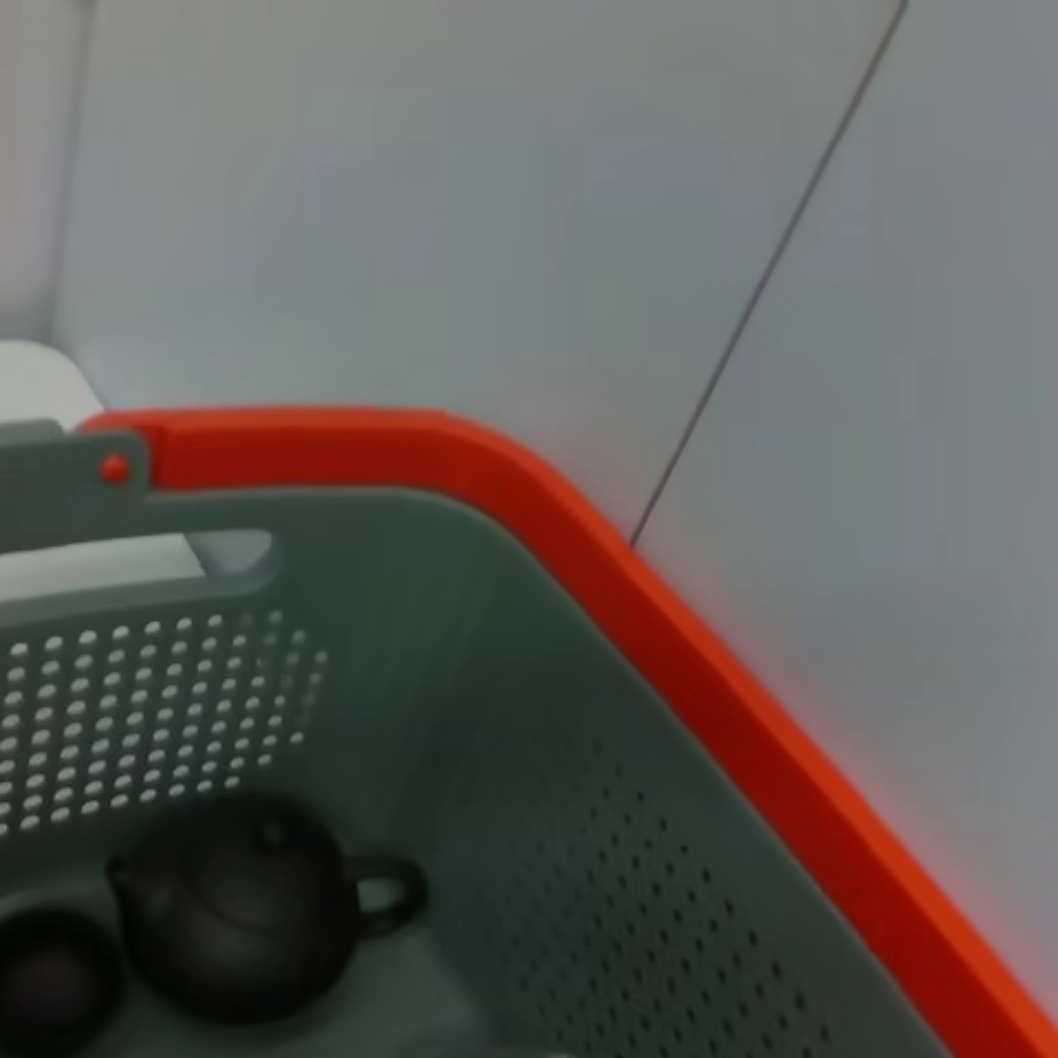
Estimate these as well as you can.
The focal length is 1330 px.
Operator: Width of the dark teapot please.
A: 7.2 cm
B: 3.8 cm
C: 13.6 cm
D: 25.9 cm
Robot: A
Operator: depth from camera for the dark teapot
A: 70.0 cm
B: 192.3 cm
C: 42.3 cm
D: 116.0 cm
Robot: C
